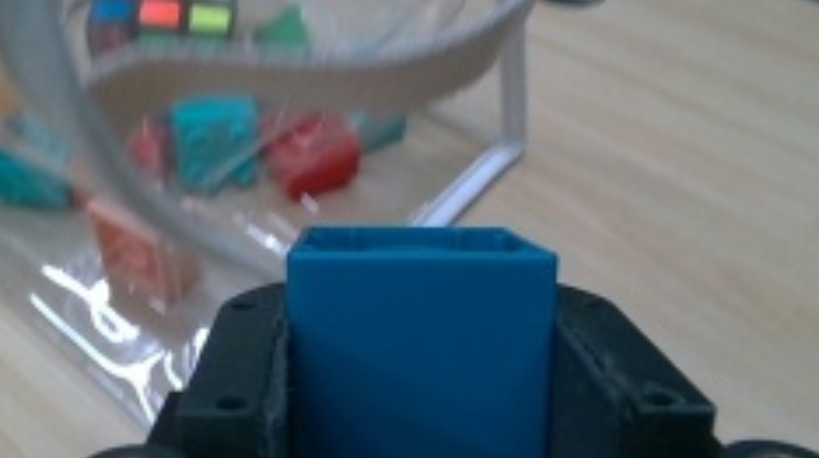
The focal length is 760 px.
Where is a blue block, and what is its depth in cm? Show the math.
Position in the image: (418, 302)
Edge pixels: (292, 356), (547, 356)
Apparent span = 547 - 292 = 255 px
Actual span ≈ 3.0 cm
Distance from the camera = focal length × actual span / apparent span = 760 × 3.0 / 255 = 8.9 cm
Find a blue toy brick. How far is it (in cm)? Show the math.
Position in the image: (211, 124)
Edge pixels: (173, 143), (257, 143)
Apparent span = 257 - 173 = 84 px
Actual span ≈ 3.2 cm
Distance from the camera = focal length × actual span / apparent span = 760 × 3.2 / 84 = 29.0 cm
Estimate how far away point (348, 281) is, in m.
0.089
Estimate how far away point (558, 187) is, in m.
0.318
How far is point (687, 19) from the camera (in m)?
0.411
